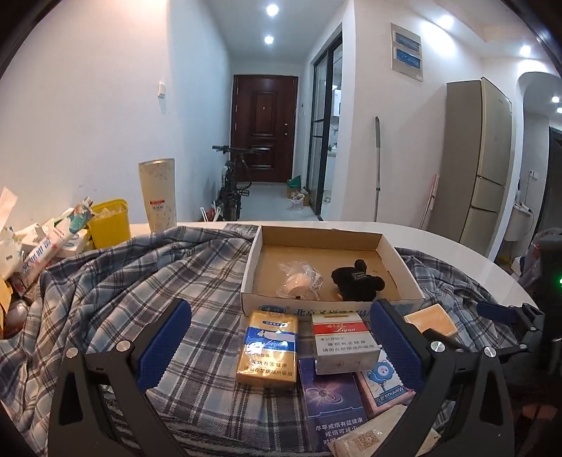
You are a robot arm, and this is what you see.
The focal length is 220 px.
Which object has the greater depth, the pink tissue pack at <385, 383> or pixel <394, 297>? Answer in a sentence.
Answer: Comparing how far the pink tissue pack at <385, 383> and pixel <394, 297> are from the camera, the farther is pixel <394, 297>.
Which object has the greater depth, the purple pack at <332, 404> or the plaid shirt at <116, 281>? Answer in a sentence.
Answer: Comparing how far the purple pack at <332, 404> and the plaid shirt at <116, 281> are from the camera, the farther is the plaid shirt.
Which object has the greater depth, the black pouch at <353, 281> or the gold cigarette pack at <269, 348>? Answer in a sentence.
Answer: Comparing how far the black pouch at <353, 281> and the gold cigarette pack at <269, 348> are from the camera, the farther is the black pouch.
Which object has the greater depth, the cream square box at <430, 320> or the tall tumbler at <158, 195>? Answer in a sentence.
Answer: Comparing how far the cream square box at <430, 320> and the tall tumbler at <158, 195> are from the camera, the farther is the tall tumbler.
Which object has the greater depth, the red-and-grey pack at <342, 343> or the shallow cardboard box at <250, 267>? Answer in a sentence.
Answer: Comparing how far the red-and-grey pack at <342, 343> and the shallow cardboard box at <250, 267> are from the camera, the farther is the shallow cardboard box.
Which object has the greater depth, pixel <230, 294> or pixel <313, 235>? Answer in a sentence.
Answer: Comparing how far pixel <230, 294> and pixel <313, 235> are from the camera, the farther is pixel <313, 235>.
